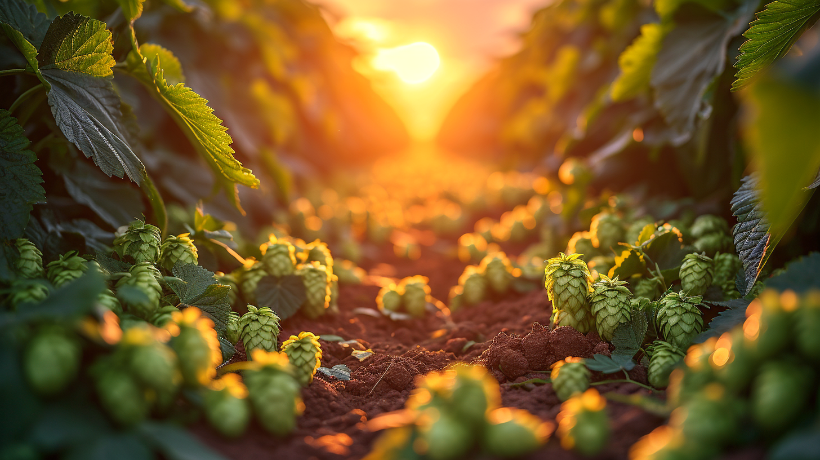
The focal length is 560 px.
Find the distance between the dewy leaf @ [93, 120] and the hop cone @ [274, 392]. The straight-line distance between the dewy leaf @ [93, 120] and the hop cone @ [274, 392] is 22.6 cm.
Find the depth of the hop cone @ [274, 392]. The hop cone @ [274, 392] sits 26.5 cm from the camera.
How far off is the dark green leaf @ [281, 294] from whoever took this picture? Looking through the camera, the dark green leaf @ [281, 294] is about 41.8 cm away.
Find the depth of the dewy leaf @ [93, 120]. The distance between the camera and the dewy leaf @ [93, 120] comes out to 36.2 cm.
